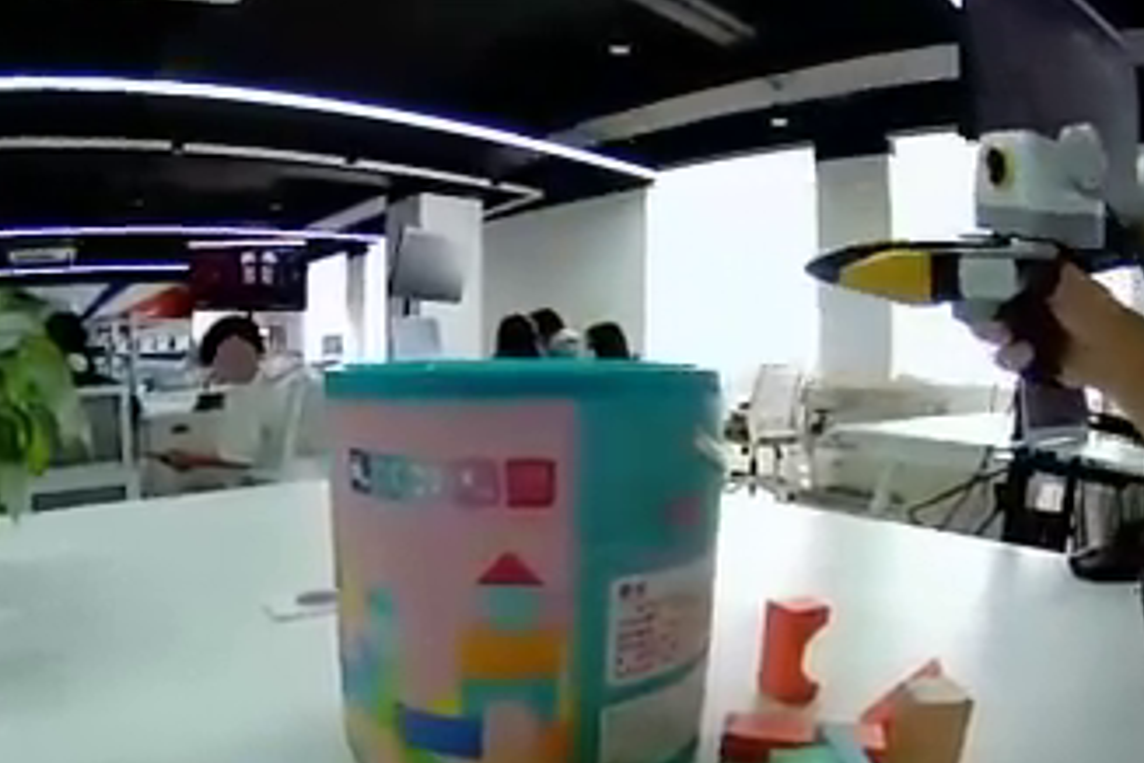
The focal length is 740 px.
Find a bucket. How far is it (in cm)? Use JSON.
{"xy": [519, 502], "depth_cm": 28.6}
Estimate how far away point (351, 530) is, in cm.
32.8
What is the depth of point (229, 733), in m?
0.385
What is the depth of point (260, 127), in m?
4.891
